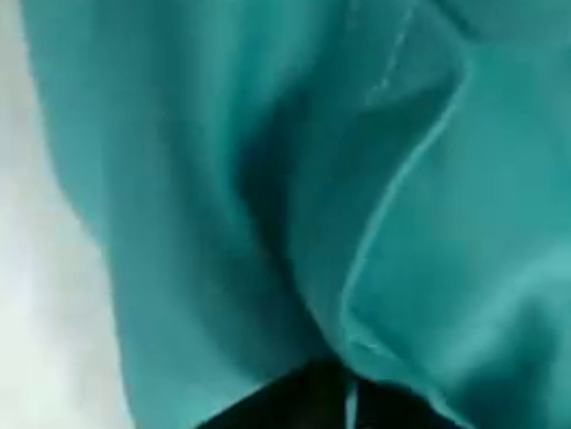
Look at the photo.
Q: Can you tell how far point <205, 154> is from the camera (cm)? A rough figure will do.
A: Its depth is about 14 cm.
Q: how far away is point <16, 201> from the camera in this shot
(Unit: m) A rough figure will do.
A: Estimated at 0.16 m.
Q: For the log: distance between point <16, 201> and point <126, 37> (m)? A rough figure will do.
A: Close to 0.04 m.
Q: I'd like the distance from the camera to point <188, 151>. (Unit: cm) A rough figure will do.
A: Roughly 14 cm.
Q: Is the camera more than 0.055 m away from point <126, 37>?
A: yes
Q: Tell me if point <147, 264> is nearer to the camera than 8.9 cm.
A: no
